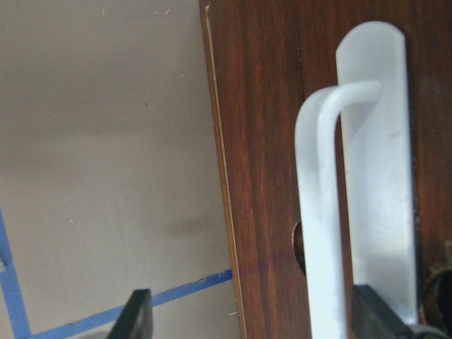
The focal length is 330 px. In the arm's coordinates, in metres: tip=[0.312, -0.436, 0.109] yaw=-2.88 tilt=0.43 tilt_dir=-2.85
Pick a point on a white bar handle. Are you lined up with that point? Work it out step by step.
White bar handle: at (318, 212)
Going straight down, the gripper lands at: (182, 232)
Offset right in the picture ≈ 0.000 m
Offset up in the picture ≈ 0.048 m
Picture right, in the arm's axes = (cos(yaw), sin(yaw)) = (cos(-2.88), sin(-2.88)) = (-0.966, -0.259)
Picture up, in the arm's axes = (-sin(yaw), cos(yaw)) = (0.259, -0.966)
Move = offset right × picture right + offset up × picture up = 0.000 × (-0.966, -0.259) + 0.048 × (0.259, -0.966) = (0.012, -0.046) m
New position = tip + move = (0.312, -0.436) + (0.012, -0.046) = (0.324, -0.482) m
Length of the move = √(0.012² + (-0.046)²) = 0.048 m
Lined up (within 0.02 m)? 0.048 ≥ 0.02, so no
